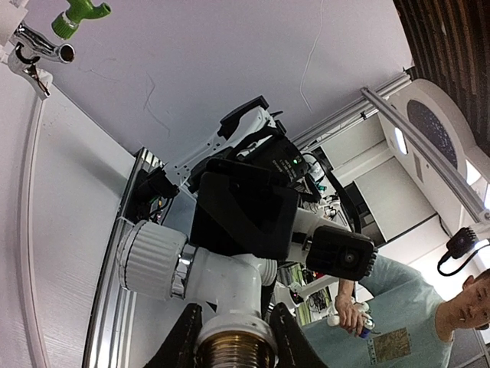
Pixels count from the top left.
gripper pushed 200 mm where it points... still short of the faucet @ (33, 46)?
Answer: nope
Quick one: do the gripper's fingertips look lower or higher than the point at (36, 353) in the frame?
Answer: The gripper's fingertips are higher in the frame.
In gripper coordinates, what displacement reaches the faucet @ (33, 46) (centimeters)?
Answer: The fingertips will meet the faucet @ (33, 46) after a gripper-frame move of 18.7 cm to the left, 12.5 cm up and 13.8 cm forward.
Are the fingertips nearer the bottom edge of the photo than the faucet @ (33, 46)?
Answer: Yep.
